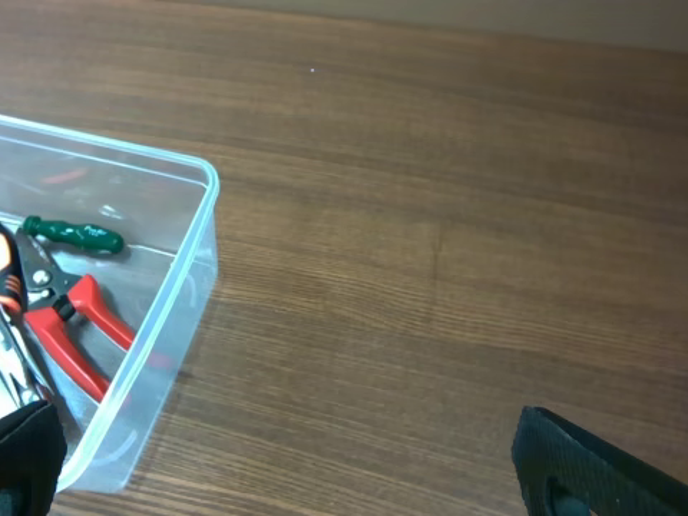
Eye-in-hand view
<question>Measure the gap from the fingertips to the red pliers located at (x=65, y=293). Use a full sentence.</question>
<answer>The gap between the jaw tips and the red pliers located at (x=65, y=293) is about 0.271 metres.</answer>
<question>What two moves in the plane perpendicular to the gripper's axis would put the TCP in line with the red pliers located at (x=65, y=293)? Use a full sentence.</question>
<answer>The sideways and vertical offset from the gripper's axis to the red pliers located at (x=65, y=293) is 0.154 metres left and 0.084 metres down.</answer>
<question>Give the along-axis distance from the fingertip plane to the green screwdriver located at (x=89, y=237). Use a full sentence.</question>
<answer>For the fingertips to be even with the green screwdriver located at (x=89, y=237), the arm must advance 0.239 metres.</answer>
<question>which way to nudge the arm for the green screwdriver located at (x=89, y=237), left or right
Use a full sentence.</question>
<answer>In the photo, the green screwdriver located at (x=89, y=237) is found to the left of the gripper.</answer>
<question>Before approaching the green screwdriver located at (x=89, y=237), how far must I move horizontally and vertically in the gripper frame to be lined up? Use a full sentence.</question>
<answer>The alignment correction needed for the green screwdriver located at (x=89, y=237) in gripper coordinates is 0.146 metres left and 0.056 metres down.</answer>
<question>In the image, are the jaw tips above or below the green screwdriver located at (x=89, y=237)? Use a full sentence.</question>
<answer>The jaw tips appear below the green screwdriver located at (x=89, y=237) in the image.</answer>
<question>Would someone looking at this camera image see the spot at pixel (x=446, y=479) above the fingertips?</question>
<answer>No.</answer>
